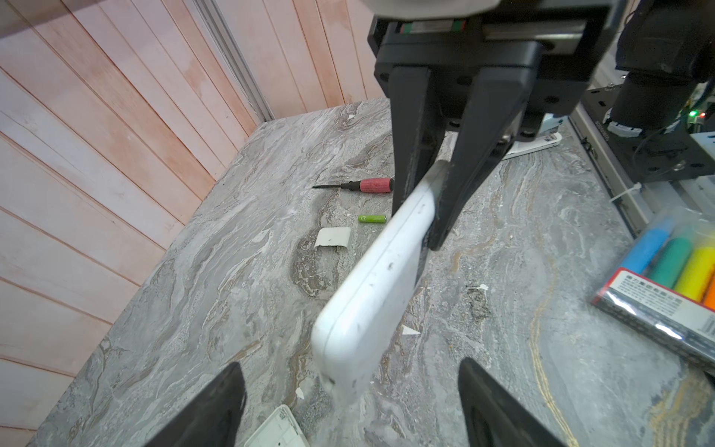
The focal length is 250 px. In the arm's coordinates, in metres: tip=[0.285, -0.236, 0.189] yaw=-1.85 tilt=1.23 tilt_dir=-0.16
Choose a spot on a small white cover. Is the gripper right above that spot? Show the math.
Small white cover: at (333, 236)
Going straight down, the gripper lands at: (347, 375)
Offset right in the image ≈ -0.077 m
Offset up in the image ≈ 0.221 m
Image right, in the arm's axes = (cos(yaw), sin(yaw)) = (cos(-1.85), sin(-1.85)) = (-0.276, -0.961)
Image up, in the arm's axes = (-sin(yaw), cos(yaw)) = (0.961, -0.276)
Move = offset right * image right + offset up * image up = -0.077 * (-0.276, -0.961) + 0.221 * (0.961, -0.276) = (0.234, 0.013) m
Target = tip + move = (0.285, -0.236) + (0.234, 0.013) = (0.519, -0.223) m
Distance to move = sqrt(0.234^2 + 0.013^2) = 0.234 m
Lined up (within 0.02 m)? 0.234 >= 0.02, so no
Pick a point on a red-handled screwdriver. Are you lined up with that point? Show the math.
Red-handled screwdriver: at (360, 185)
Going straight down, the gripper lands at: (347, 375)
Offset right in the image ≈ -0.031 m (as if seen from straight overhead; perspective puts the point's pixel right of the landing spot)
Offset up in the image ≈ 0.314 m
Image right, in the arm's axes = (cos(yaw), sin(yaw)) = (cos(-1.85), sin(-1.85)) = (-0.276, -0.961)
Image up, in the arm's axes = (-sin(yaw), cos(yaw)) = (0.961, -0.276)
Move = offset right * image right + offset up * image up = -0.031 * (-0.276, -0.961) + 0.314 * (0.961, -0.276) = (0.310, -0.057) m
Target = tip + move = (0.285, -0.236) + (0.310, -0.057) = (0.595, -0.293) m
Distance to move = sqrt(0.310^2 + (-0.057)^2) = 0.315 m
Lined up (within 0.02 m)? 0.315 >= 0.02, so no
